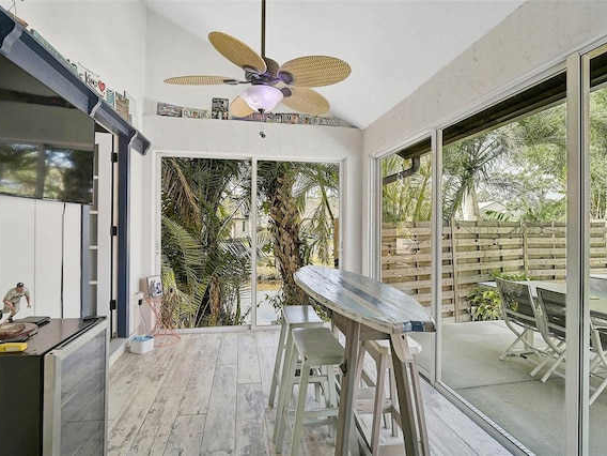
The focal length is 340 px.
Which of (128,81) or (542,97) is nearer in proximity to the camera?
(542,97)

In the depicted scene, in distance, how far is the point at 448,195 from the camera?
283 centimetres

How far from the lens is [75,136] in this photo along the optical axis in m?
2.12

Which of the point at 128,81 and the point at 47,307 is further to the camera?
the point at 128,81

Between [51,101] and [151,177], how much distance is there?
2213 mm

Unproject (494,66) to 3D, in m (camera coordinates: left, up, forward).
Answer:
(-1.24, 1.05, 2.24)

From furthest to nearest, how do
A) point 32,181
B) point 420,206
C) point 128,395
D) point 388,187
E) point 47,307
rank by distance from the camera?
1. point 388,187
2. point 420,206
3. point 128,395
4. point 47,307
5. point 32,181

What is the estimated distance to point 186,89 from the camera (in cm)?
419

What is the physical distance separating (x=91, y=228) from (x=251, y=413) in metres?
2.41

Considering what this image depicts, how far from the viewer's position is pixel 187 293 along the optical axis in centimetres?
428

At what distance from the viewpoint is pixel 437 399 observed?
264 cm

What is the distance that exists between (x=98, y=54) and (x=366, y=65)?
2408 mm

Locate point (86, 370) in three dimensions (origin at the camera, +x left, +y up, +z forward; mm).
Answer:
(1036, -679, 1618)

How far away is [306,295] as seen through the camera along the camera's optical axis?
8.52ft

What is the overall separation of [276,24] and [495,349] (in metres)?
3.35

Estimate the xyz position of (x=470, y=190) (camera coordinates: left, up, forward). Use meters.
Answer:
(-1.27, 0.29, 2.61)

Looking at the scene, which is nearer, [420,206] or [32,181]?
[32,181]

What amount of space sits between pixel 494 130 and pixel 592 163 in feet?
2.61

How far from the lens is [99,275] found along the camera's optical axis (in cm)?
344

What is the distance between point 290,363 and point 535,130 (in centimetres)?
202

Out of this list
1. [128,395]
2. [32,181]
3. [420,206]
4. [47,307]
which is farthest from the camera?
[420,206]

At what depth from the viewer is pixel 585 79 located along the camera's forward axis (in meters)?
1.71

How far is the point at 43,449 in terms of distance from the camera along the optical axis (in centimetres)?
127
